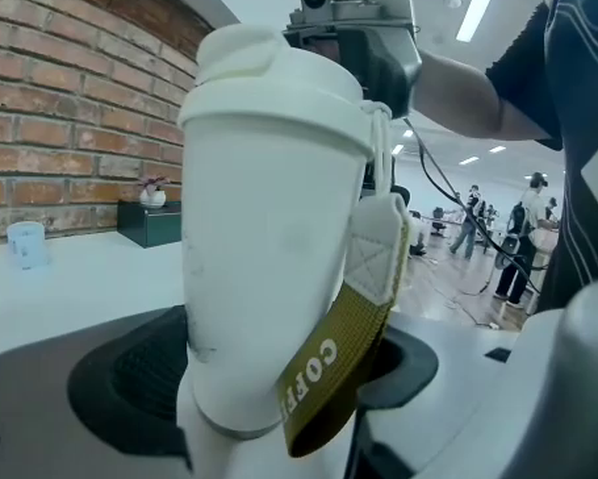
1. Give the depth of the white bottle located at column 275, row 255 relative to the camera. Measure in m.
0.055
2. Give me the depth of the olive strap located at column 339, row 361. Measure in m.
0.058
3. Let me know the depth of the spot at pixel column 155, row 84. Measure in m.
0.328
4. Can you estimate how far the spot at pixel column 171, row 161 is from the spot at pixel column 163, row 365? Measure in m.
0.574
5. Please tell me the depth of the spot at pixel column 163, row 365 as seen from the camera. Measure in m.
0.059
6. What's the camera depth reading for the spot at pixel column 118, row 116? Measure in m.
0.274
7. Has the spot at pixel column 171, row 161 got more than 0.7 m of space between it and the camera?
No.
